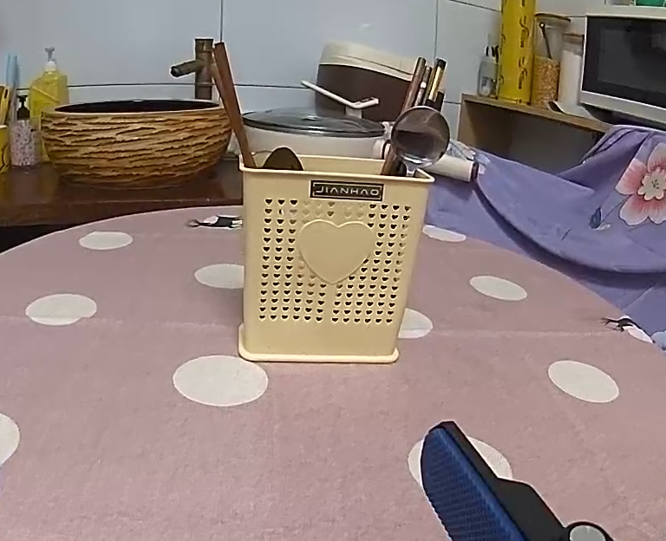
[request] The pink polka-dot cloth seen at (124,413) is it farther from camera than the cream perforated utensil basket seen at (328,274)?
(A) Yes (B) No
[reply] (B) No
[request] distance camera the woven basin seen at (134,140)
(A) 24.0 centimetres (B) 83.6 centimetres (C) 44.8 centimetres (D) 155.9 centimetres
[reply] (B) 83.6 centimetres
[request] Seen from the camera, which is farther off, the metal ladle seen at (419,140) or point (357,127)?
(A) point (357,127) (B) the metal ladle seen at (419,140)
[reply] (A) point (357,127)
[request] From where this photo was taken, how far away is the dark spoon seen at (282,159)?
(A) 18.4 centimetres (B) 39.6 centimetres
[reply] (B) 39.6 centimetres
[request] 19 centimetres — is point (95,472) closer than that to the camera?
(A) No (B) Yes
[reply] (A) No
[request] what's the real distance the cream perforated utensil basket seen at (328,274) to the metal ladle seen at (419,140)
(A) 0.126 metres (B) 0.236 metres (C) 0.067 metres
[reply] (A) 0.126 metres
